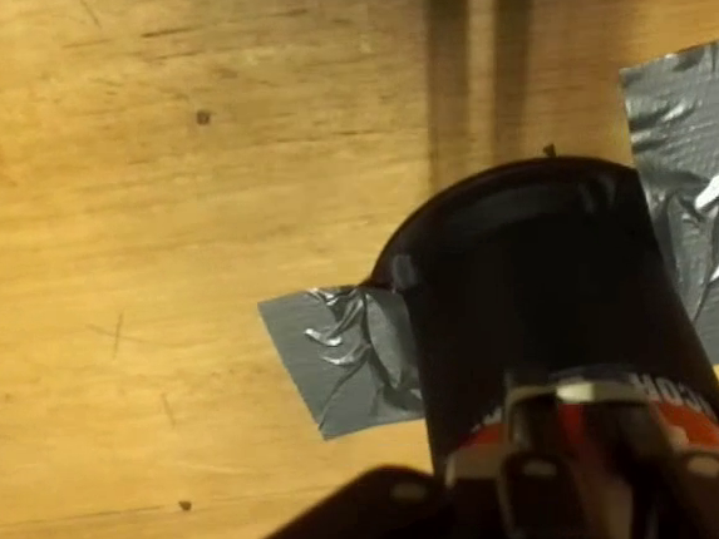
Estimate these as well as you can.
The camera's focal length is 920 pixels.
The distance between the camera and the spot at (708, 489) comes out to 120 mm.
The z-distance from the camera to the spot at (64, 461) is 325 mm.
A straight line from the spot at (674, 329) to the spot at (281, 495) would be 173 mm long.
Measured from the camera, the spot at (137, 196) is 256 mm away.
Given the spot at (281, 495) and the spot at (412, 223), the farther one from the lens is the spot at (281, 495).
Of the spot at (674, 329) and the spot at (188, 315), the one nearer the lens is the spot at (674, 329).
